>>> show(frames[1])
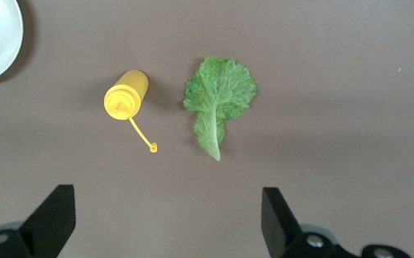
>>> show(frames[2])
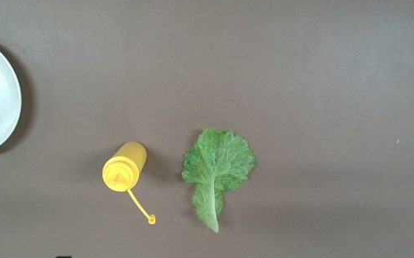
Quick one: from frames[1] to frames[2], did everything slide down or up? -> down
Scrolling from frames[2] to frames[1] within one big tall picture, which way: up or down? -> down
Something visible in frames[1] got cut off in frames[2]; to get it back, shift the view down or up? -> down
